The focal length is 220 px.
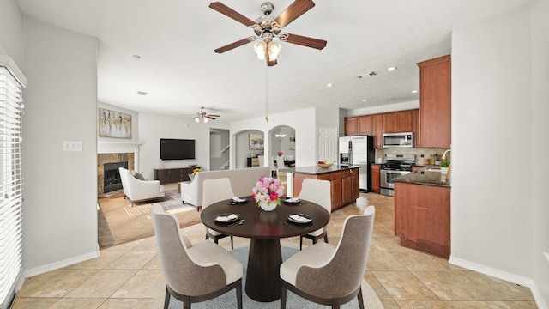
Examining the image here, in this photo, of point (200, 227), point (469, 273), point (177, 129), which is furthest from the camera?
point (177, 129)

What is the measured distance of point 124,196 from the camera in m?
5.62

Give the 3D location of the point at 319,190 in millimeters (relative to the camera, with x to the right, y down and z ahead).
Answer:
(533, 432, 2557)

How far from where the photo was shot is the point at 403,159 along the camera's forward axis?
600 centimetres

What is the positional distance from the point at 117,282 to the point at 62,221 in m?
0.98

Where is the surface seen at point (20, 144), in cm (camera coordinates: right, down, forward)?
(-245, -10, 208)

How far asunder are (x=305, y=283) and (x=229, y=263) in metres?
0.55

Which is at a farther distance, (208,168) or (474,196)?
(208,168)

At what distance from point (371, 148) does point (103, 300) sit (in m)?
6.27

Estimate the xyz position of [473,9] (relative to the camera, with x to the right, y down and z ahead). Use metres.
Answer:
(1.88, -1.37, 2.04)

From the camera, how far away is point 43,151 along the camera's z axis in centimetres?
224

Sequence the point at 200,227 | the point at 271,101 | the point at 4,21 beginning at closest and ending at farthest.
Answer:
the point at 4,21 → the point at 200,227 → the point at 271,101

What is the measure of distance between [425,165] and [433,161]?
0.67 ft

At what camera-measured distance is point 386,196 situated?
225 inches

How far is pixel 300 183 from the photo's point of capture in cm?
426

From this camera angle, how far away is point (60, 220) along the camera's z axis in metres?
2.31

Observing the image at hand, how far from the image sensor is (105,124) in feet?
20.3

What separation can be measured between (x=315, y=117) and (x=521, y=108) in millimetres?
4830

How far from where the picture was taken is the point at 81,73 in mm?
2449

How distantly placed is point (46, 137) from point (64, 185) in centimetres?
53

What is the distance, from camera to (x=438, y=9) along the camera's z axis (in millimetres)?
2041

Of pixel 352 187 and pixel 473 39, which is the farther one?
pixel 352 187

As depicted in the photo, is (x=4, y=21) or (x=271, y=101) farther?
(x=271, y=101)
